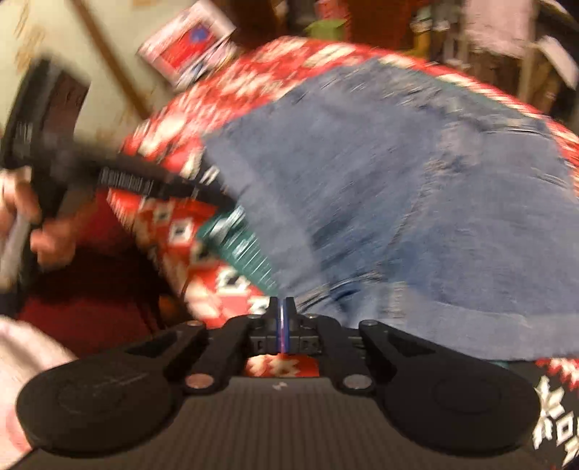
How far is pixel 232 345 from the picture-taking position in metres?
0.075

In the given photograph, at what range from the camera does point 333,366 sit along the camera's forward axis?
0.063m

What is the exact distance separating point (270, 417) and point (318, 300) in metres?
0.147

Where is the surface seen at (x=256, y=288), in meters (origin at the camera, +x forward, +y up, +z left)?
(0.218, -0.041, 0.019)

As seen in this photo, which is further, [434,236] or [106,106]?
[106,106]

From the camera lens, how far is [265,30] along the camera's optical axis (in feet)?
6.191

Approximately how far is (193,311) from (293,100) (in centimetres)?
29.8

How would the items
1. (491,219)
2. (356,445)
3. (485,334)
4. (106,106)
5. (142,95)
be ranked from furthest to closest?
(142,95) > (106,106) > (491,219) > (485,334) > (356,445)

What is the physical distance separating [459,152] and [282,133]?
20.6 cm

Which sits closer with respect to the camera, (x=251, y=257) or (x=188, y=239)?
(x=251, y=257)

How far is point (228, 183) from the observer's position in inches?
11.21

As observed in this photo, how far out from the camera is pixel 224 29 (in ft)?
4.262

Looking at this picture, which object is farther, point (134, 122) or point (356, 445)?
point (134, 122)

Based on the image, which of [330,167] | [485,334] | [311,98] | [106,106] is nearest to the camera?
[485,334]

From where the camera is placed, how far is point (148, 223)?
0.945 feet

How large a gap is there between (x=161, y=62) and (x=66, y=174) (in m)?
1.506

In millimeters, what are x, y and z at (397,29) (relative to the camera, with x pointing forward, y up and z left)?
(1172, 1295, -735)

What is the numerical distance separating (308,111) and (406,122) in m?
0.125

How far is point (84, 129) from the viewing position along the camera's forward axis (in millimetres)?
1169

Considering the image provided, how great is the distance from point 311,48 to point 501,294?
22.79 inches

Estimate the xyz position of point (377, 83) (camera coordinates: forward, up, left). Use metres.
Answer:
(0.324, 0.224, -0.142)

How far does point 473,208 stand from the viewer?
7.70 inches

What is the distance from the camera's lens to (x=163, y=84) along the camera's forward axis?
4.542 ft
